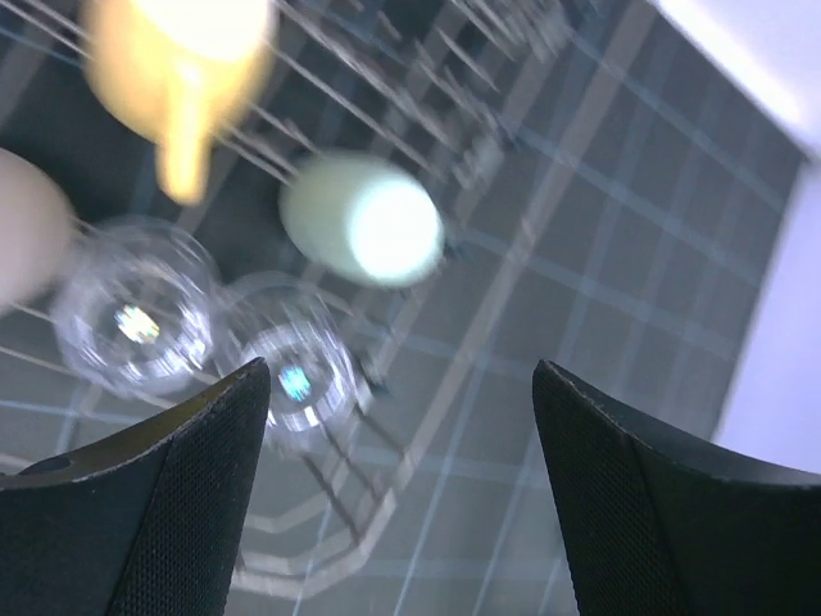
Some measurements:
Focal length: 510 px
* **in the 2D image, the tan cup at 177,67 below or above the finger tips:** Above.
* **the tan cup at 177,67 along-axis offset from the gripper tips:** 0.136 m.
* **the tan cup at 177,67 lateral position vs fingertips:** Left by 0.096 m.
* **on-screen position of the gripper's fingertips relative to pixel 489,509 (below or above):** Above.
